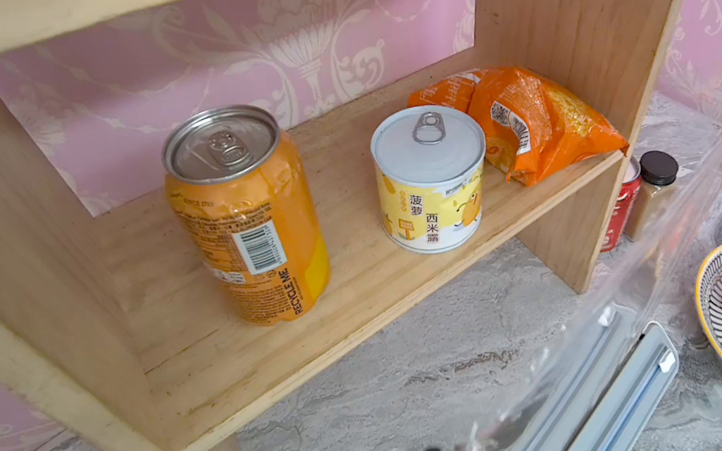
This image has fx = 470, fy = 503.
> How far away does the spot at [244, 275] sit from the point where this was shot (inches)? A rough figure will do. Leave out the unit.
10
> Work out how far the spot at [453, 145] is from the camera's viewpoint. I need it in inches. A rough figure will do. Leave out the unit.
12
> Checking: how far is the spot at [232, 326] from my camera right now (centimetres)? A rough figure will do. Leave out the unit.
32
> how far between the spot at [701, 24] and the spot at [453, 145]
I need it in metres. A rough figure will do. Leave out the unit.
0.67
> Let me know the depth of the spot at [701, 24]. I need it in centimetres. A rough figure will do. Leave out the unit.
67
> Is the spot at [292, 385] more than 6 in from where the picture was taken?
yes
